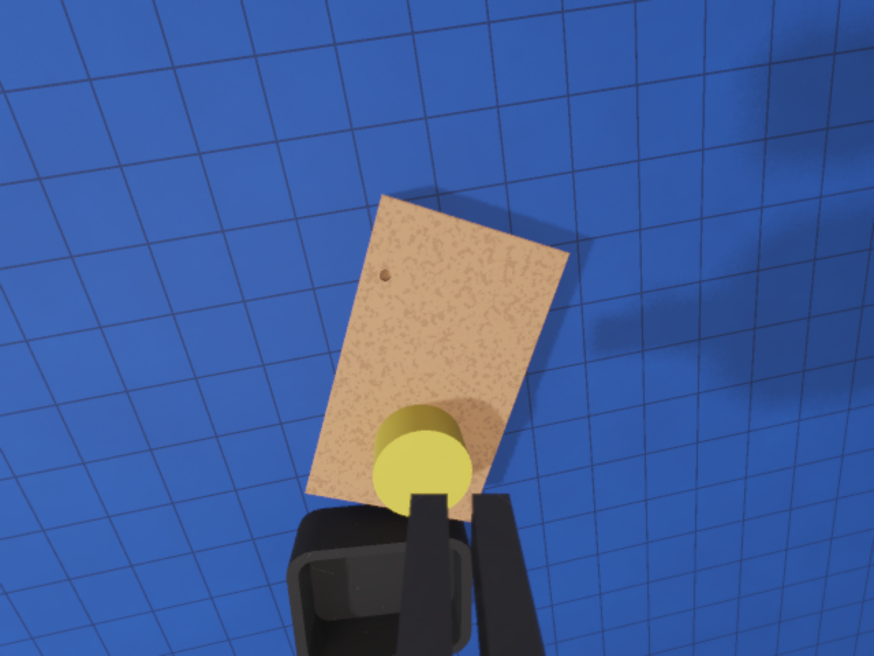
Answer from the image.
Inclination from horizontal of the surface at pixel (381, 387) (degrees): 0
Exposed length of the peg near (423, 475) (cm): 2.1
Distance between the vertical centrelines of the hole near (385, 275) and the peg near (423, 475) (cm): 7.0
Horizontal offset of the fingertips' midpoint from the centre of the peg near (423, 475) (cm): 2.5
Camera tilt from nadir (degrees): 17
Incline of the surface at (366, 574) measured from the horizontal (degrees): 0
